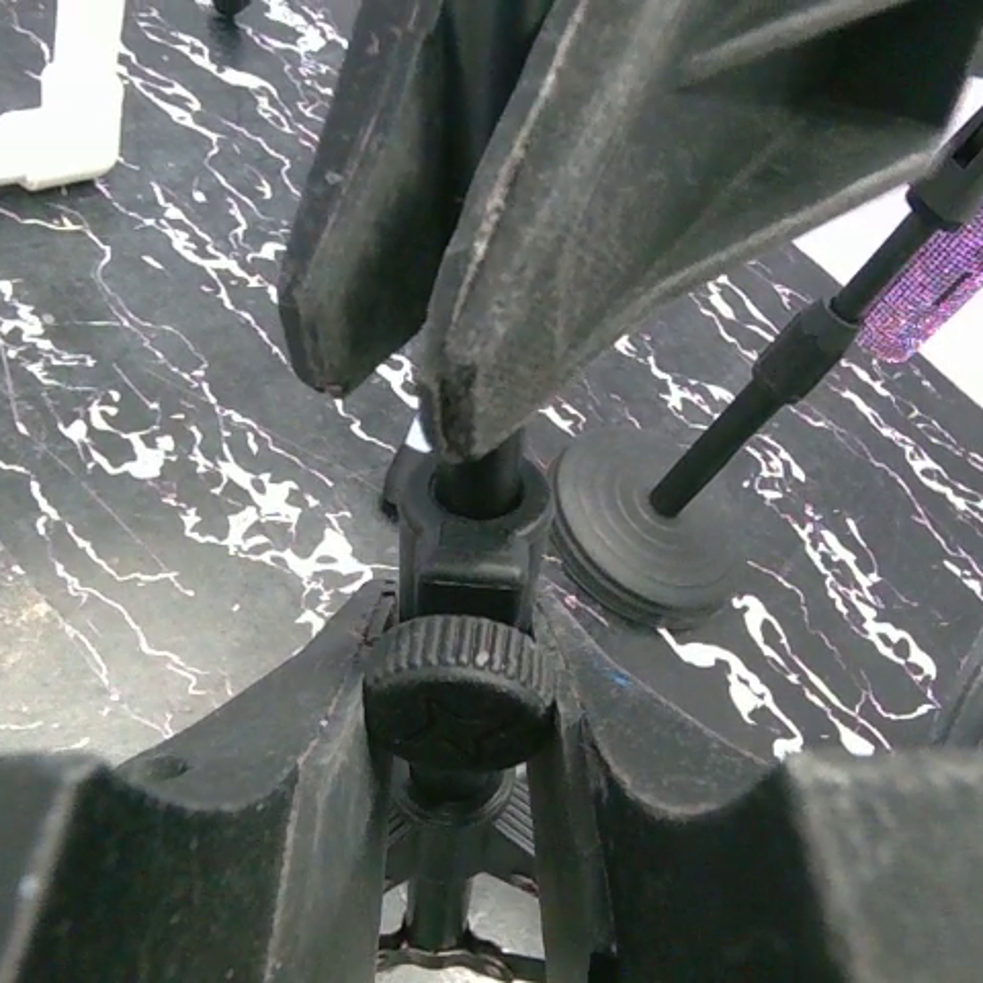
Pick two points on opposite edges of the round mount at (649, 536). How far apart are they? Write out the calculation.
Real span ≈ 10.2 cm
Edge pixels: (563, 454), (722, 605)
Apparent span = √((722 − 563)² + (605 − 454)²) = 219 px
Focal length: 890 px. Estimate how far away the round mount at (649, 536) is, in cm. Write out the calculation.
Distance = focal length × real span / apparent span = 890 × 10.2 / 219 = 41.5 cm
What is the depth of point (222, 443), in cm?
37.4
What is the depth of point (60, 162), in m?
0.41
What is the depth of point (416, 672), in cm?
10.0
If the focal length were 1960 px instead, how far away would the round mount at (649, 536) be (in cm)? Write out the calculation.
Distance = focal length × real span / apparent span = 1960 × 10.2 / 219 = 91.3 cm
